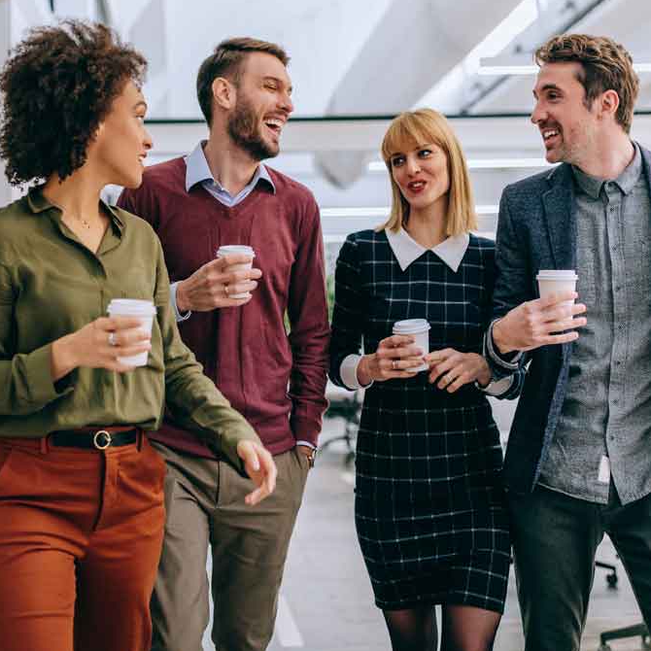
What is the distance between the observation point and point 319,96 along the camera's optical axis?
551 cm

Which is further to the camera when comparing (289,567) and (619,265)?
(289,567)

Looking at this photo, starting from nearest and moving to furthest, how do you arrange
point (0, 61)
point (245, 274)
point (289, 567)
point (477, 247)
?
point (245, 274) → point (477, 247) → point (0, 61) → point (289, 567)

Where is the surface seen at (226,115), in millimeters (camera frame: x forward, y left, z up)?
(2498, 263, 561)

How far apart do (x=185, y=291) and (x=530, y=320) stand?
79 cm

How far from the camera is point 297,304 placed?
254cm

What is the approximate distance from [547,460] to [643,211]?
2.11 ft

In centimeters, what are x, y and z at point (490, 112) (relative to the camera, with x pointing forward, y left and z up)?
(537, -94, 122)

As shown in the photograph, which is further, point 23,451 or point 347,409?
point 347,409

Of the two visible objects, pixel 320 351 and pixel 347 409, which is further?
pixel 347 409

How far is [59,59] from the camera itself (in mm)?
1760

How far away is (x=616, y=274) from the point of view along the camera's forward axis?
221 centimetres

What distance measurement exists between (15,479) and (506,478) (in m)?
1.19

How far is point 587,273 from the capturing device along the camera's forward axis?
2.24m

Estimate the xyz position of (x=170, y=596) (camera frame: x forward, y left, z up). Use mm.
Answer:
(2192, 363, -634)

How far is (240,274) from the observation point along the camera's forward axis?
2.05 m

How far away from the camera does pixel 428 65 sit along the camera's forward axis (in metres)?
5.72

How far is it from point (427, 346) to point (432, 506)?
439mm

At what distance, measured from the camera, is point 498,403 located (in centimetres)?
809

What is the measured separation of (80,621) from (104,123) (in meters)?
0.96

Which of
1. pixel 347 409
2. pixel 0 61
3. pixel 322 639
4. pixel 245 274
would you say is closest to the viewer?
pixel 245 274

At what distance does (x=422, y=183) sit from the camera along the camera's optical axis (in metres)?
2.41

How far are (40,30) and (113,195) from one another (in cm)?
582
